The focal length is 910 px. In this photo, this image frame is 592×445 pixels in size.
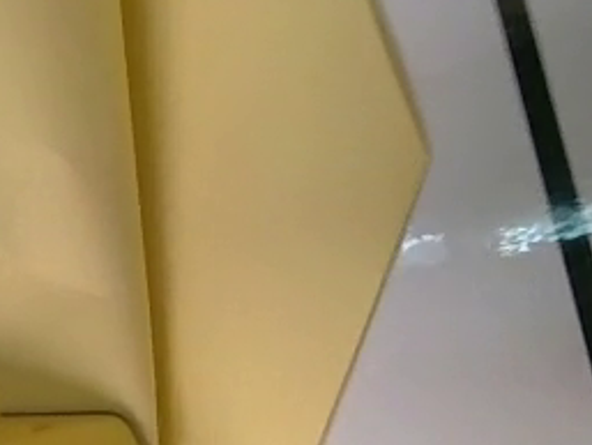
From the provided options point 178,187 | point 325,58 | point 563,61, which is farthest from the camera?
point 178,187

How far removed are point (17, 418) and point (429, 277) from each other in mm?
74

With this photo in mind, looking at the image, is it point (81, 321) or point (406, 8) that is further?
point (81, 321)

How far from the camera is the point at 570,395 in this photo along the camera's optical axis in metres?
0.119

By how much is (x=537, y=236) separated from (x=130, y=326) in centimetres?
6.9

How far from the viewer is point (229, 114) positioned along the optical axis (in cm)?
14.8

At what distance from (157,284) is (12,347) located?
0.092ft

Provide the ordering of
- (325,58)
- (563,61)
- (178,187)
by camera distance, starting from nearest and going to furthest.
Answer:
(563,61)
(325,58)
(178,187)

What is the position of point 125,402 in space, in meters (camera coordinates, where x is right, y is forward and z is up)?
(-0.030, 0.154, -0.031)

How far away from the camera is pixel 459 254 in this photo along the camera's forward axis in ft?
0.414

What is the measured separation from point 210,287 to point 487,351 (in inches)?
1.97

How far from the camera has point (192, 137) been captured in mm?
153

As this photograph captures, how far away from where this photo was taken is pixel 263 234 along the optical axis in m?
0.146

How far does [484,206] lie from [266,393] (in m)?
0.050

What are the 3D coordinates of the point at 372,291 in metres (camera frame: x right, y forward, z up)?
(0.011, 0.135, -0.010)

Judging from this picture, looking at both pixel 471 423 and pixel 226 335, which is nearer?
pixel 471 423

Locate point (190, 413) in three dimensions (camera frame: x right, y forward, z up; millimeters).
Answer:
(-19, 161, -34)

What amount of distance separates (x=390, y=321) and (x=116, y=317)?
0.154 ft

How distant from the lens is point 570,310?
0.387 feet

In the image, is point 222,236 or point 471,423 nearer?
point 471,423

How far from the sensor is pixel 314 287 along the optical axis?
0.464ft

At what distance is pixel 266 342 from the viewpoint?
14.9 centimetres

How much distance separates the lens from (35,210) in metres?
0.145
